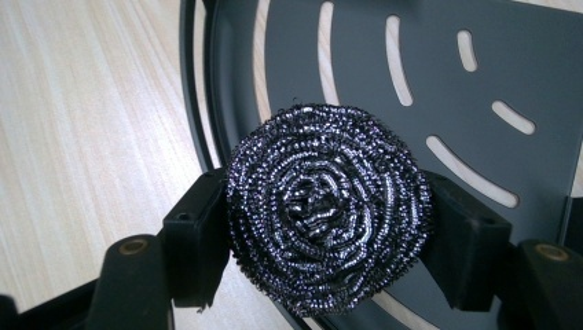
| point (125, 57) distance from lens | 19.6 cm |
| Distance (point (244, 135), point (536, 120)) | 16.2 cm |
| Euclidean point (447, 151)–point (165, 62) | 18.0 cm |
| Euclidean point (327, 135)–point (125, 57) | 18.0 cm |
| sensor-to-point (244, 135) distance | 17.8 cm |
